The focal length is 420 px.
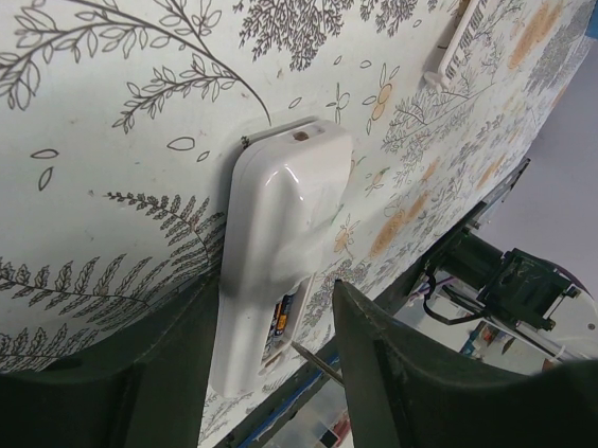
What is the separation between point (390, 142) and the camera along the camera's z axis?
0.214 metres

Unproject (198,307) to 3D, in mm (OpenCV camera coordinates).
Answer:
(-28, 23, 114)

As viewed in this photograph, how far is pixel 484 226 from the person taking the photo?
2.621 ft

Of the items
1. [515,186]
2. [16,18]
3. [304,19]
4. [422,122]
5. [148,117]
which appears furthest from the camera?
[515,186]

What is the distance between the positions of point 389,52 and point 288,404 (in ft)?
1.034

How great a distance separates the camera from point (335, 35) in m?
0.130

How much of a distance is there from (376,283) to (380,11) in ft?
0.871

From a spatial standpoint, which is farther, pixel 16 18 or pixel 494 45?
pixel 494 45

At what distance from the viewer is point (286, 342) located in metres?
0.193

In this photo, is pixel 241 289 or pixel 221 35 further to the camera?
pixel 241 289

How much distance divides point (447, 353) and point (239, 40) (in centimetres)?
8.5

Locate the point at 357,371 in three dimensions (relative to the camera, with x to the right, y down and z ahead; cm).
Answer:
(1.5, 3.7, 10.2)

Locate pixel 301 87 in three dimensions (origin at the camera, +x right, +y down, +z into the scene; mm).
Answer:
(1, -43, 131)

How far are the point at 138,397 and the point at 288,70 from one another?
0.095 m

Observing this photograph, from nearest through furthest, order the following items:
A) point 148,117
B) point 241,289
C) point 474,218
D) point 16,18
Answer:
1. point 16,18
2. point 148,117
3. point 241,289
4. point 474,218

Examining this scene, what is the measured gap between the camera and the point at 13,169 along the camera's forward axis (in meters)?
0.075

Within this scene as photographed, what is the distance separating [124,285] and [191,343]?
0.029 metres

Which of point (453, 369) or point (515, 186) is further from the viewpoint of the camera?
point (515, 186)

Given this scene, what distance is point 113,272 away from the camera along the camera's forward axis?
0.363 feet

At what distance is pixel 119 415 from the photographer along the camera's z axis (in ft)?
0.188

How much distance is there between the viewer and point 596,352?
45.8 cm

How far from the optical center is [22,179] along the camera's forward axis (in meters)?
0.078

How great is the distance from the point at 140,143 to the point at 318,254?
0.265 ft
